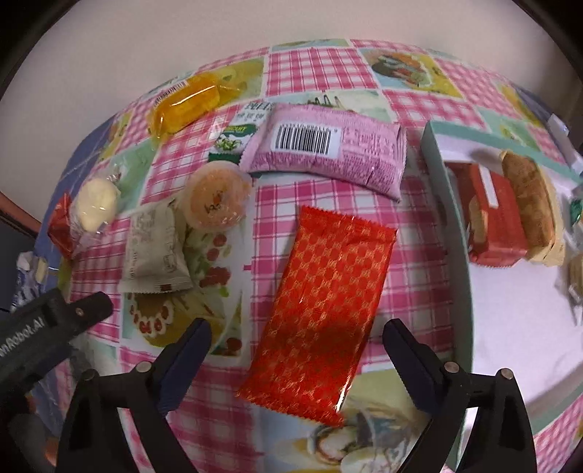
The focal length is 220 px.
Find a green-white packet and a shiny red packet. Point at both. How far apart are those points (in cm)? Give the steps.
Green-white packet: pixel (231, 142), depth ≈ 14.3 cm
Shiny red packet: pixel (302, 372), depth ≈ 10.4 cm
Difference across the image ≈ 15.1 cm
Depth difference = 14.3 - 10.4 = 3.9 cm
Distance = sqrt(difference across the image^2 + depth difference^2) = sqrt(15.1^2 + 3.9^2) = 15.6 cm
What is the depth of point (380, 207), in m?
0.14
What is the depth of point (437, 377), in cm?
5.9
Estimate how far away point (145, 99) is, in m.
0.26
